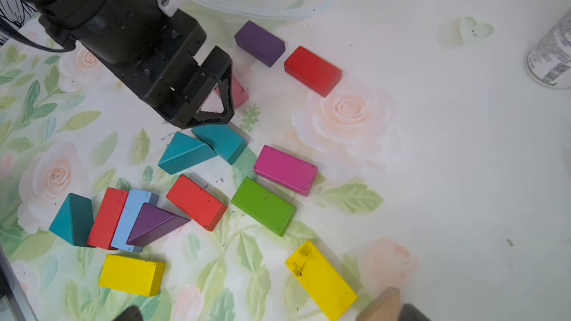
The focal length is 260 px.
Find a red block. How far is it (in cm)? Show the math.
Position in the image: (310, 69)
Endpoints: (290, 55), (335, 85)
Size in pixels = sqrt((335 - 290)^2 + (85 - 55)^2) = 54 px
True size: about 6.1 cm
Distance from the camera = focal length * true size / size in pixels = 260 * 6.1 / 54 = 29.4 cm
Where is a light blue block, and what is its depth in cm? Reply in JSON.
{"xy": [139, 198], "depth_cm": 27.9}
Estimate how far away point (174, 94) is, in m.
0.203
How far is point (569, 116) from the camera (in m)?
0.235
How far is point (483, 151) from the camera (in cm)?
24.0
